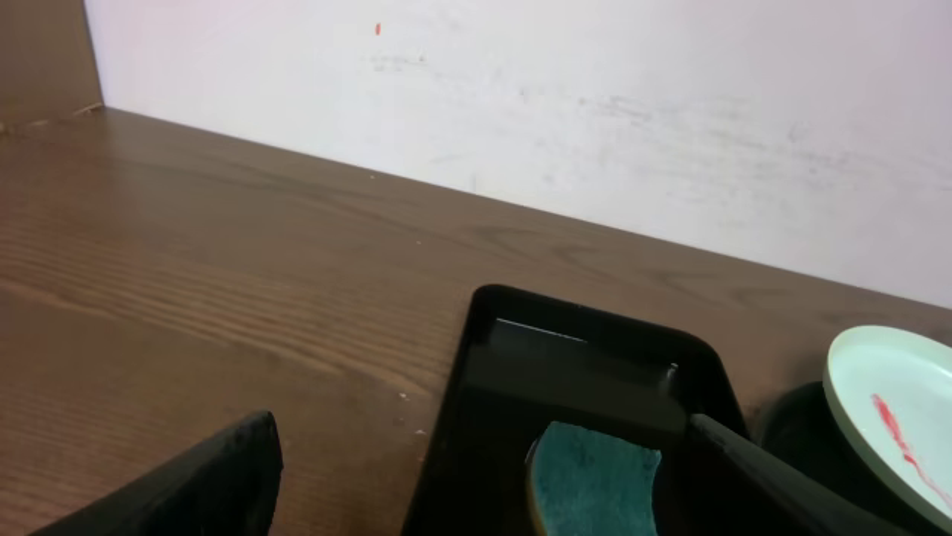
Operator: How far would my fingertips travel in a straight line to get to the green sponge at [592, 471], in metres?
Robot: It's 0.188 m.
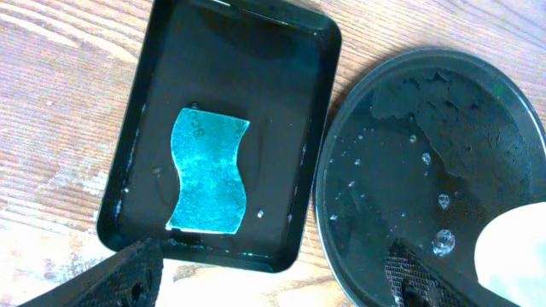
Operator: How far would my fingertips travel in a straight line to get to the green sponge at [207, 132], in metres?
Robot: It's 0.199 m.
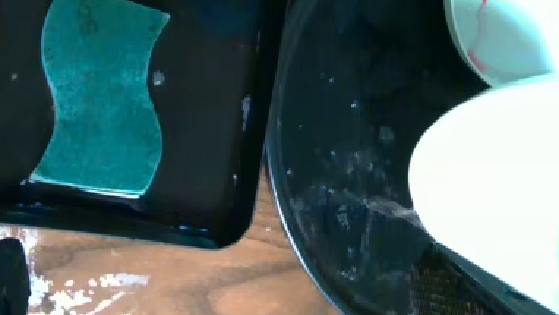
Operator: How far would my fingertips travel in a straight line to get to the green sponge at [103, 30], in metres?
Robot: It's 0.237 m.
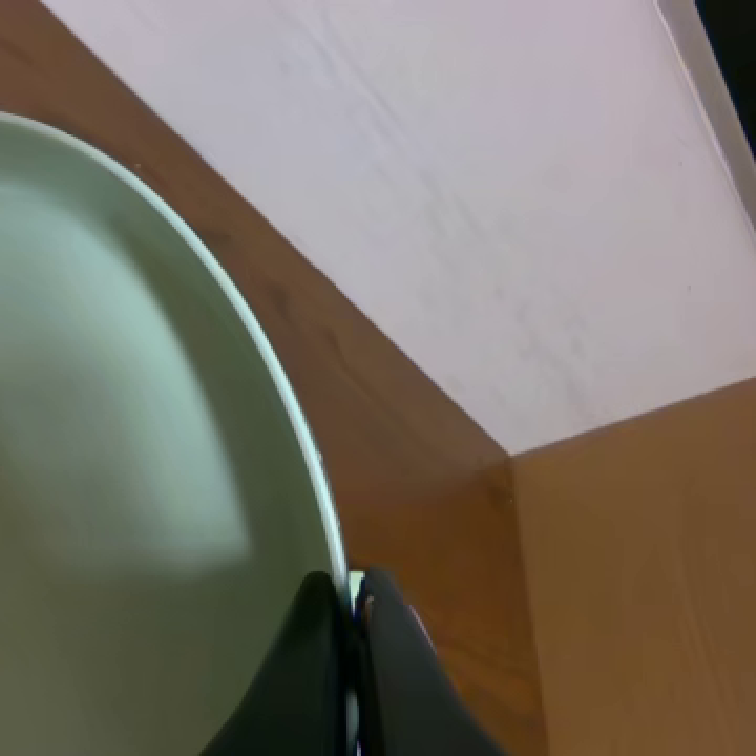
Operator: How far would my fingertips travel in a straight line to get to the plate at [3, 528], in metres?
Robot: It's 0.083 m.
